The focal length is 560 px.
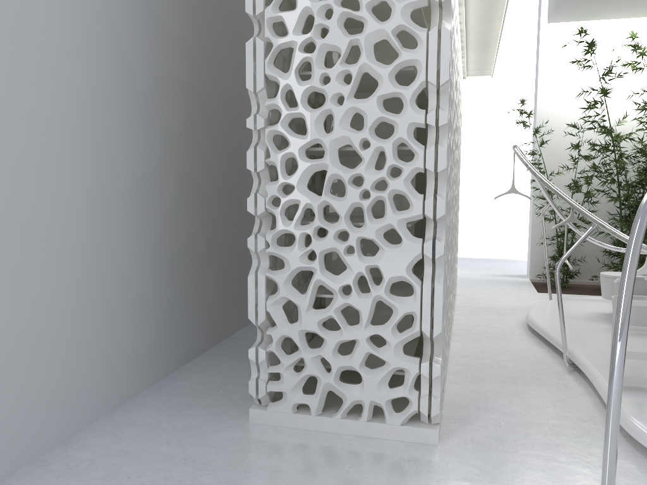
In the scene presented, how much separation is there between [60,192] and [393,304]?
2.15 meters

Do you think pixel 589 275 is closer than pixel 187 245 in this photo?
No

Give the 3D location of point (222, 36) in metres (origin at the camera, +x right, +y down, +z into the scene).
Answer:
(-1.00, -2.03, 5.52)

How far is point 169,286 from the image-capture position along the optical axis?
15.4 feet

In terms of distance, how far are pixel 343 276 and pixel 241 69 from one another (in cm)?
337

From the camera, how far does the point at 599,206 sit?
9.25 m

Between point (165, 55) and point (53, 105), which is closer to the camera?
point (53, 105)

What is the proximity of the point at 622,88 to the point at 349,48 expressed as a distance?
7384 millimetres

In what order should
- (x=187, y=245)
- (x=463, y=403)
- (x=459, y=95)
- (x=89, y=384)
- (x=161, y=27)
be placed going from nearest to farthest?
(x=89, y=384)
(x=463, y=403)
(x=161, y=27)
(x=187, y=245)
(x=459, y=95)

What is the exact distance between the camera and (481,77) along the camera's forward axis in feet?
26.0

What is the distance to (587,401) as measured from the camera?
165 inches

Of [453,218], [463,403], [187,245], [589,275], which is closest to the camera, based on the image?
[463,403]

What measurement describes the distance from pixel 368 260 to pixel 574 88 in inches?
289

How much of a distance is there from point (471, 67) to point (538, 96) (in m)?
2.45

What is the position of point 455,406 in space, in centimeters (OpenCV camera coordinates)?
(97, 120, 409)

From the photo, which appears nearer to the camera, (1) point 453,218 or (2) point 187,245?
(2) point 187,245

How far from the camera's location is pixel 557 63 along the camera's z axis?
920cm

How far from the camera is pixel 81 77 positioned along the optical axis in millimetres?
3552

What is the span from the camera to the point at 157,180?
4.46 meters

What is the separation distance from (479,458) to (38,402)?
103 inches

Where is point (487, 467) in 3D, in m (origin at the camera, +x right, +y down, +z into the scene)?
(0.94, 1.29, 3.21)

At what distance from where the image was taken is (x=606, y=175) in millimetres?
8484

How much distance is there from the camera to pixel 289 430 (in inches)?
145
